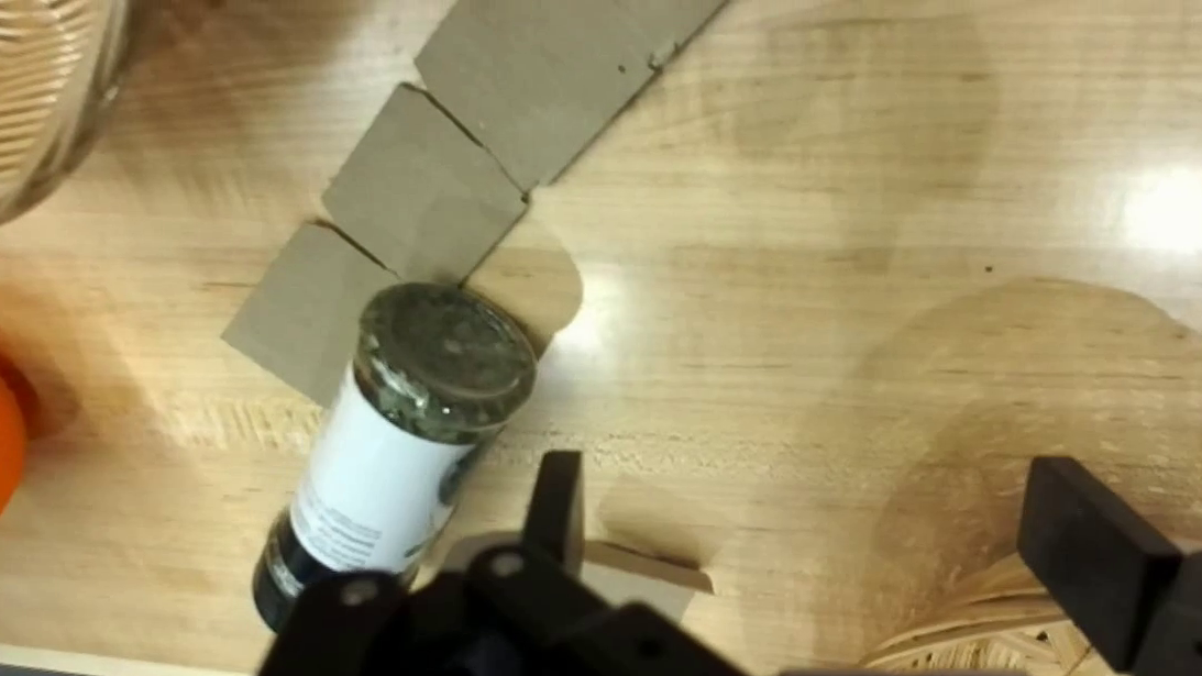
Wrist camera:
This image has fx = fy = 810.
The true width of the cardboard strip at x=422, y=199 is 4.4cm.
